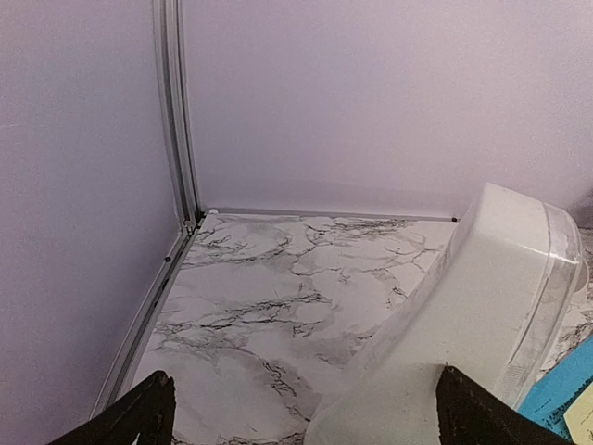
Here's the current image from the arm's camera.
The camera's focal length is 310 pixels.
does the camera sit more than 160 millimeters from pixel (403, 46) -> yes
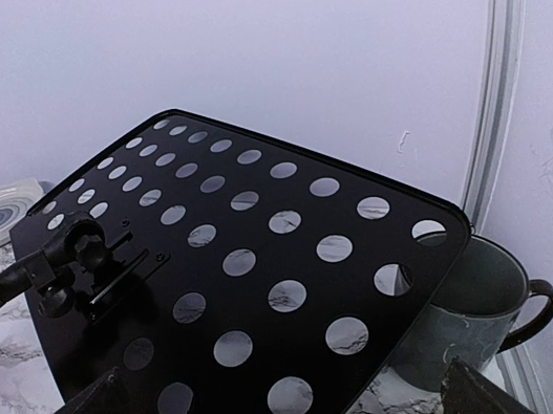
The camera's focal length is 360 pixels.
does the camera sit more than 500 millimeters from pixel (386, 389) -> no
